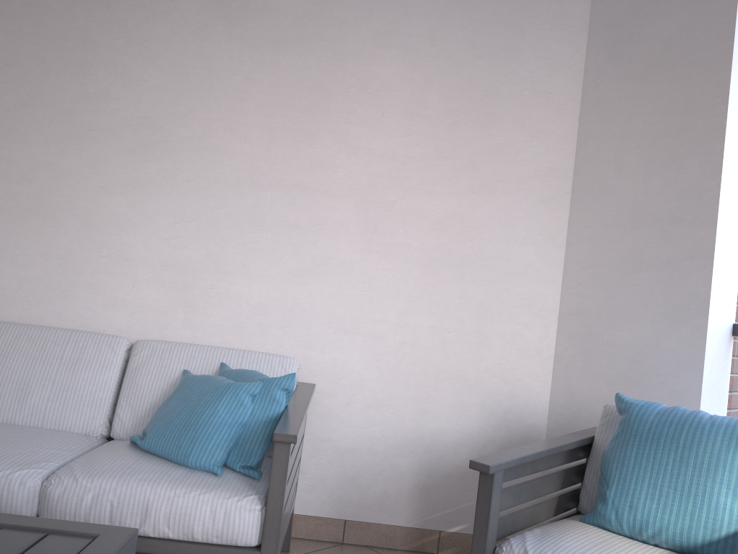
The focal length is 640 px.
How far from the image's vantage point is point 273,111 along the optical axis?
9.02 feet

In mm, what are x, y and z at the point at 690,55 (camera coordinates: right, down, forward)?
(1251, -860, 2490)

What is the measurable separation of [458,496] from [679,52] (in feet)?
6.58

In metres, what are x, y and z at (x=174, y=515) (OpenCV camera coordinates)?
(-0.57, 0.69, 1.86)

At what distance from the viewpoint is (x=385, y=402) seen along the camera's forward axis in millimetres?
2704

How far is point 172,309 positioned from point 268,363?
0.52 metres

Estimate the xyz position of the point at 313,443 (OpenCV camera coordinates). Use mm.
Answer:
(-232, 702, 2687)

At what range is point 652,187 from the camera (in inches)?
99.5

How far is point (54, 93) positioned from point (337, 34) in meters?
1.24

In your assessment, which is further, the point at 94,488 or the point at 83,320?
the point at 83,320

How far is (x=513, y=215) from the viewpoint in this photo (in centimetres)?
275

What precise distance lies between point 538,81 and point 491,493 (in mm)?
1812

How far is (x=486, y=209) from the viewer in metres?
2.75

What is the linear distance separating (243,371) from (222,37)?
57.5 inches

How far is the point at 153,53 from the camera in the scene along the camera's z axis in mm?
2752

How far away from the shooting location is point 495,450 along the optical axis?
270 cm

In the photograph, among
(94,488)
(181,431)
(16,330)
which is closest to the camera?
(94,488)

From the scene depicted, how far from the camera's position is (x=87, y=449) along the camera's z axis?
2.24 metres

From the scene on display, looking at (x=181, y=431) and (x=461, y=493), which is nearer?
(x=181, y=431)

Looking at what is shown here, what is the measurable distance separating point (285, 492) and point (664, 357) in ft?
4.94

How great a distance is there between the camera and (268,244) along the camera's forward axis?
272 centimetres

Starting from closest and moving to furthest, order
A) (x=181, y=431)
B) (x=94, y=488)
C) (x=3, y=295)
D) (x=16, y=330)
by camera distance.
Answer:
(x=94, y=488), (x=181, y=431), (x=16, y=330), (x=3, y=295)

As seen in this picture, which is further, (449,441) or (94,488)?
(449,441)
